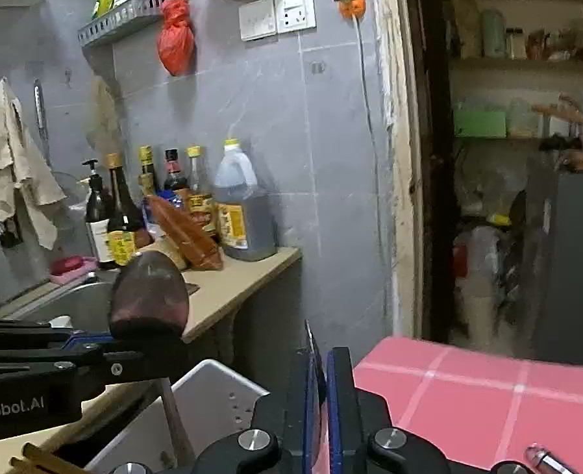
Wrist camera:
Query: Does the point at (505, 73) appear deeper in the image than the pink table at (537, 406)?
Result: yes
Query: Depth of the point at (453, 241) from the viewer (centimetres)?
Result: I'd estimate 160.0 centimetres.
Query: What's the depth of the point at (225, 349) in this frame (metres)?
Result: It's about 0.913 metres away.
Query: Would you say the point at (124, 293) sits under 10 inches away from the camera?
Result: yes
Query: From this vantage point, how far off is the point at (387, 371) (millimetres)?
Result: 434 millimetres from the camera.
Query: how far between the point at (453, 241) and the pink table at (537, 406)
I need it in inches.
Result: They're about 53.8 inches apart.
